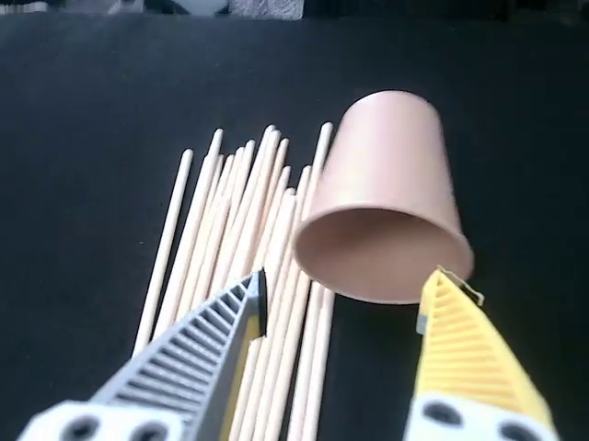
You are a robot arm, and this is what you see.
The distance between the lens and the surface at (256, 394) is 19.3 cm.
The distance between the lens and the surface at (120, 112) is 30.8 cm.
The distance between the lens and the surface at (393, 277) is 19.9 cm.
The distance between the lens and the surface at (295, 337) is 20.7 cm.
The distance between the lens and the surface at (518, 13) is 31.2 cm.
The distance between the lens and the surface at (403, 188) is 15.8 cm.
